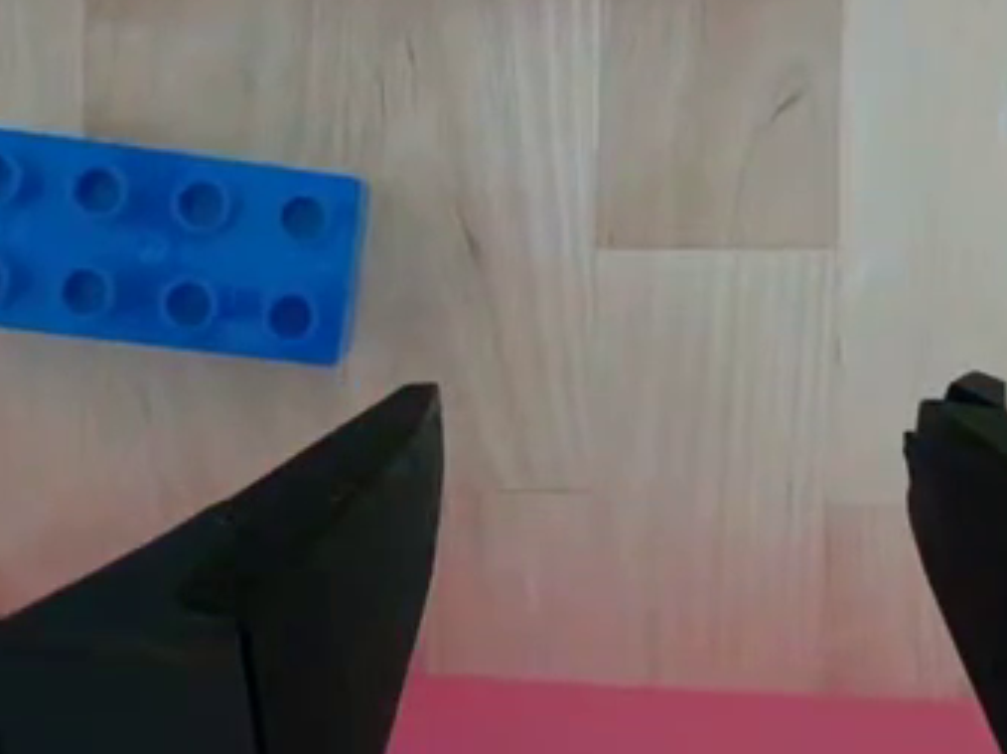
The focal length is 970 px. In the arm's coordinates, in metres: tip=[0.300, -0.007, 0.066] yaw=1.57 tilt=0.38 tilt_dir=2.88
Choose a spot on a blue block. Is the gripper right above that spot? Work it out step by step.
Blue block: at (153, 242)
Where the gripper would land: (588, 354)
Gap right in the image ≈ -0.072 m
Gap up in the image ≈ 0.020 m
Image right, in the arm's axes = (cos(yaw), sin(yaw)) = (cos(1.57), sin(1.57)) = (0.001, 1.000)
Image up, in the arm's axes = (-sin(yaw), cos(yaw)) = (-1.000, 0.001)
Move = gap right × image right + gap up × image up = -0.072 × (0.001, 1.000) + 0.020 × (-1.000, 0.001) = (-0.020, -0.072) m
New position = tip + move = (0.300, -0.007) + (-0.020, -0.072) = (0.280, -0.079) m
Distance to move = √((-0.020)² + (-0.072)²) = 0.075 m
Lined up (within 0.02 m)? 0.075 ≥ 0.02, so no
